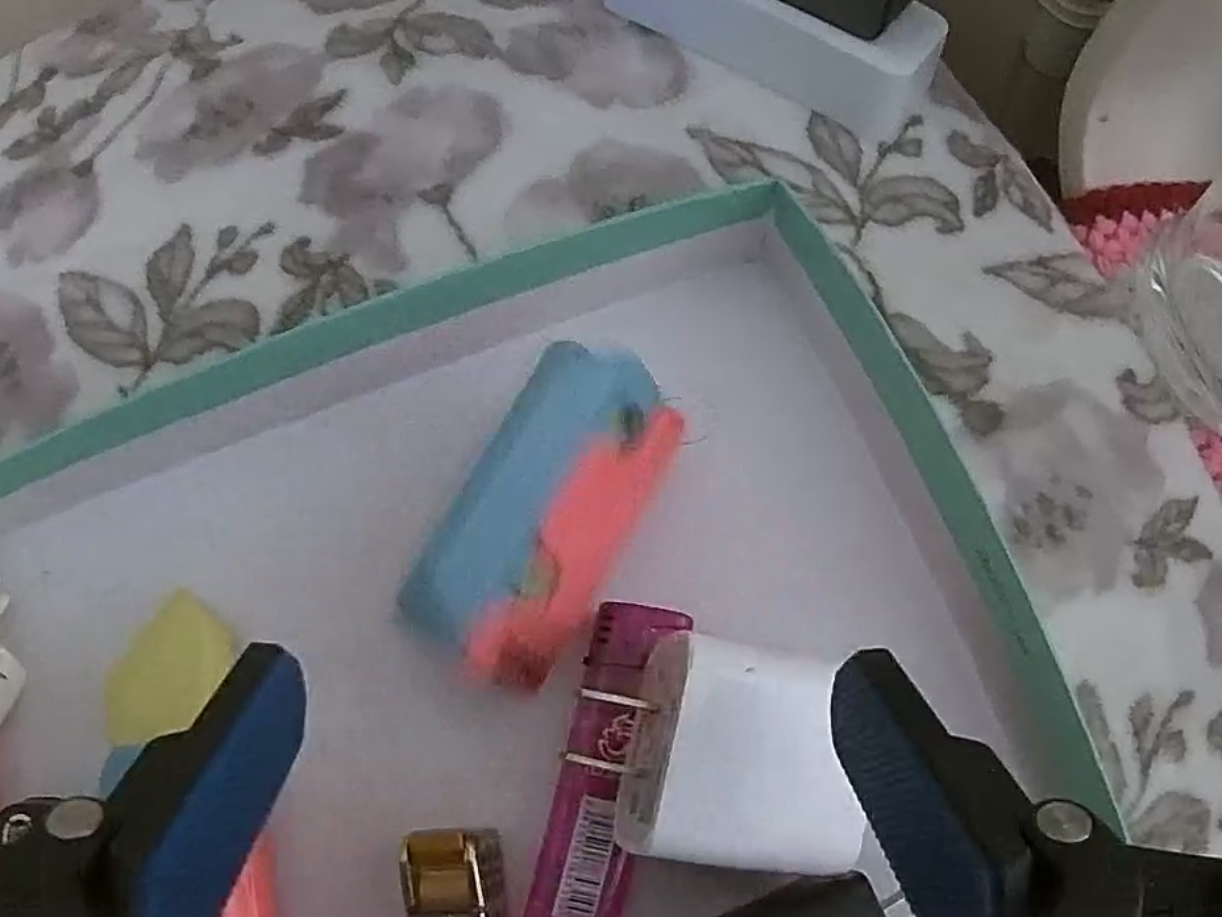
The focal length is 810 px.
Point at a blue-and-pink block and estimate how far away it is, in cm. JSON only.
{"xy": [541, 507], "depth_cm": 17.1}
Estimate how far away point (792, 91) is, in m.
0.240
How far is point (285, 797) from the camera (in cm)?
16.5
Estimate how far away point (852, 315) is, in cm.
18.0
